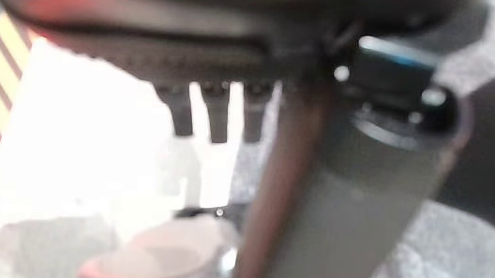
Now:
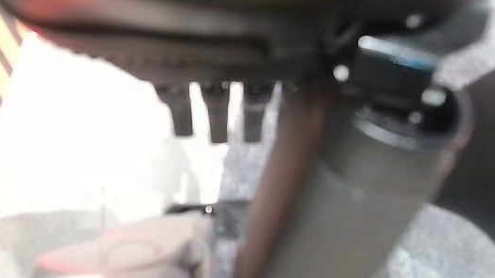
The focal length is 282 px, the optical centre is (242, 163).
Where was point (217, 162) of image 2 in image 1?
[228, 165]
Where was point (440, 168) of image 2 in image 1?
on the gripper
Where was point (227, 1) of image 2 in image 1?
on the gripper
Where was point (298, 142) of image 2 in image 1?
on the gripper
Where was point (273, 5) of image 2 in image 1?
on the gripper
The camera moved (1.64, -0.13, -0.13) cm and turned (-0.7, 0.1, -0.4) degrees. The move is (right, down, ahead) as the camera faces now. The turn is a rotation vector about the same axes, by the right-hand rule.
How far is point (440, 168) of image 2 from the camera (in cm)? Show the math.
Same point in image 1: it moves with the camera, so can't triangulate
Estimated depth ≈ 5.0 cm
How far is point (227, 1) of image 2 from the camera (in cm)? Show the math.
Same point in image 1: it moves with the camera, so can't triangulate
Estimated depth ≈ 4.3 cm
